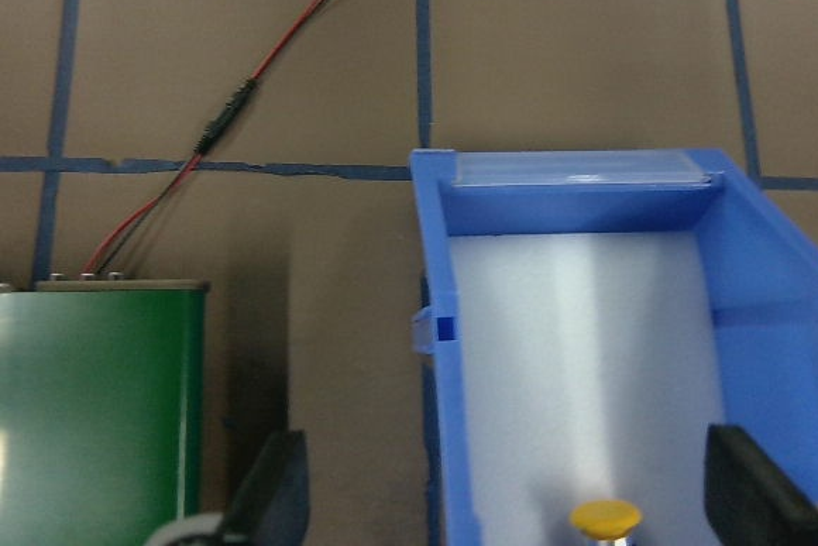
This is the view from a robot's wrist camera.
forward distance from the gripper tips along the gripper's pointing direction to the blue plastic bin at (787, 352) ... 0.18 meters
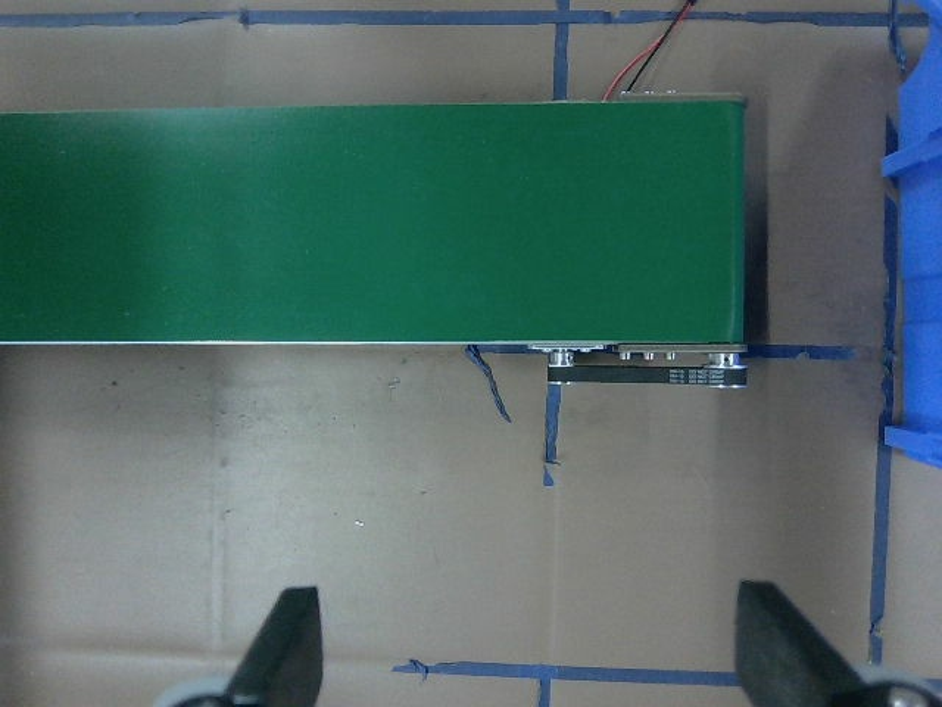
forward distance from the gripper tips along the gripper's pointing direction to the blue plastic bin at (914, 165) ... 0.30 meters
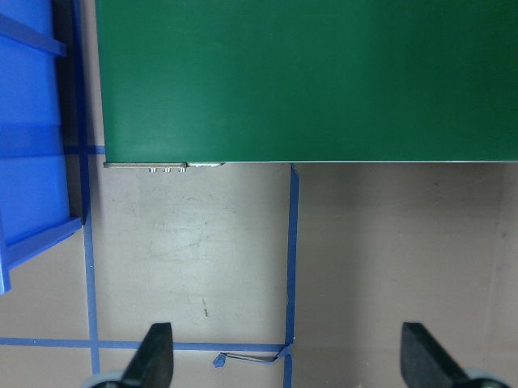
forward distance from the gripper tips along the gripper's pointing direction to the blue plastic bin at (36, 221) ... 0.21 meters
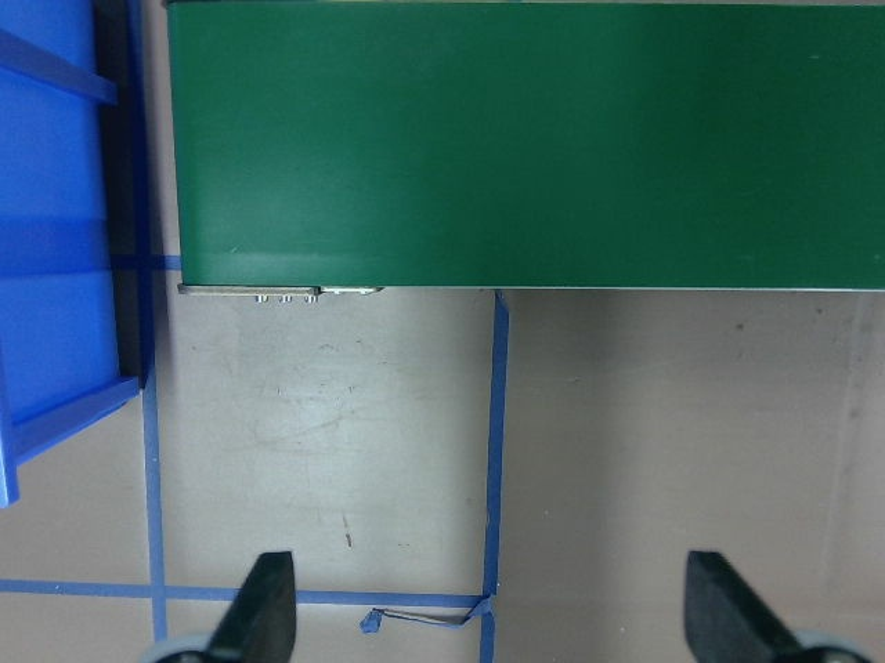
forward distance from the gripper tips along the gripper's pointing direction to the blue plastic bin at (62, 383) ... 0.21 meters
